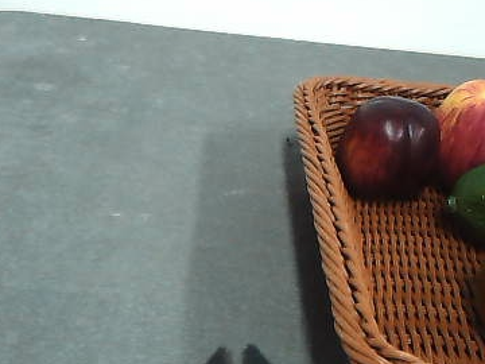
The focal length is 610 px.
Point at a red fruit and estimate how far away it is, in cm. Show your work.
Position in the image: (391, 139)
Endpoints: (387, 96), (387, 196)
Size in pixels = 196 - 96 = 100 px
True size: about 6.2 cm
Depth = focal length * true size / size in pixels = 610 * 6.2 / 100 = 37.8 cm
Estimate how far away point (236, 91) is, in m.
0.557
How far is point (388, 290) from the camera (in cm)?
31.5
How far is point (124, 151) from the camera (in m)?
0.438
